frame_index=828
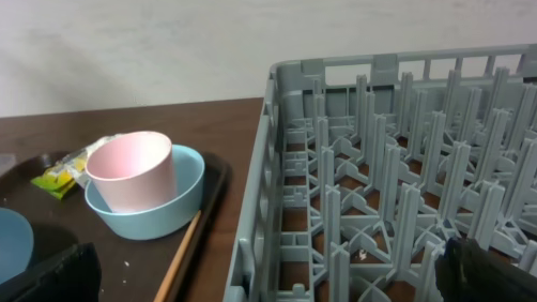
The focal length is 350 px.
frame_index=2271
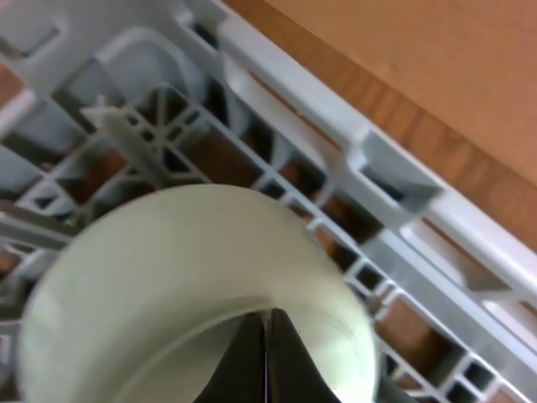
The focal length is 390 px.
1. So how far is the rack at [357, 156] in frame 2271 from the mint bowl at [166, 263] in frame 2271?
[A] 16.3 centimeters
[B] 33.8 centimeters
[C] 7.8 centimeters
C
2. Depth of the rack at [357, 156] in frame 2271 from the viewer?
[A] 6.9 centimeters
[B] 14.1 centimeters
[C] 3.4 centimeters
B
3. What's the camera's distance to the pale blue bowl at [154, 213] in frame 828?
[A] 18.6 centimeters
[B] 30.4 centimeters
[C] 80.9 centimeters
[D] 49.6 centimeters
B
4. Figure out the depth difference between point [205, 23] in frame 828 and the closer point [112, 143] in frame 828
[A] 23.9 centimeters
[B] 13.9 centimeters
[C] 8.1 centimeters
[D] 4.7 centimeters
A
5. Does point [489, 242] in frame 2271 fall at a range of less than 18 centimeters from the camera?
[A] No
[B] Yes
B
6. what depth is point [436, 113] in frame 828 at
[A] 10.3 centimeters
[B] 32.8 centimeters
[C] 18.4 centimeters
B
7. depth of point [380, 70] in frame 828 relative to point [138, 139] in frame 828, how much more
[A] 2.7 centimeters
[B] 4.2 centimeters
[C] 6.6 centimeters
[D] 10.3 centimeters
D
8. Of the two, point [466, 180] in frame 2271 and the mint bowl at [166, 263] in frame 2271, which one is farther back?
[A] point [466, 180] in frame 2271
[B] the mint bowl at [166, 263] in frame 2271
A
